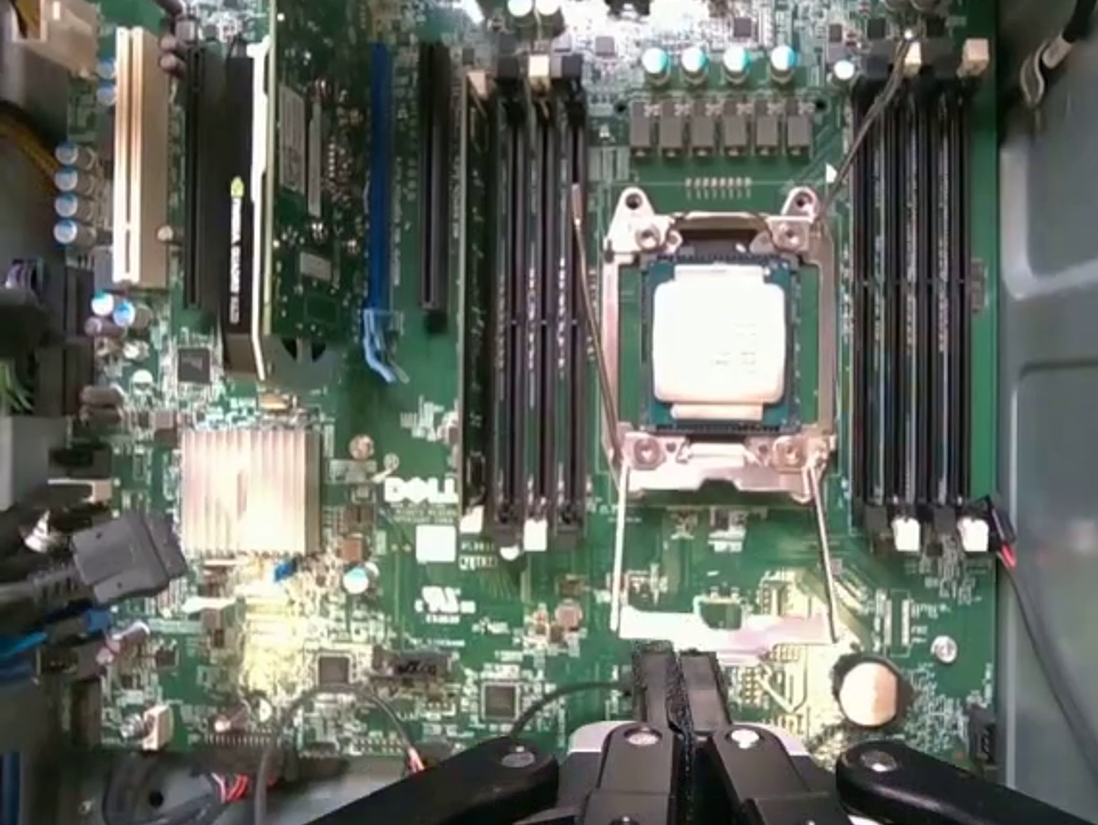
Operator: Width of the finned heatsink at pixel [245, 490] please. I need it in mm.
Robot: 45 millimetres or so.
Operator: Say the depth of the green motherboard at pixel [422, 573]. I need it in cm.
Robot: The green motherboard at pixel [422, 573] sits about 25.9 centimetres away.
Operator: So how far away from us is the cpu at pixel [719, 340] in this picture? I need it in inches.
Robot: Looks like 9.6 inches.
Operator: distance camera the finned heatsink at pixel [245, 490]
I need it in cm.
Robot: About 25.2 centimetres.
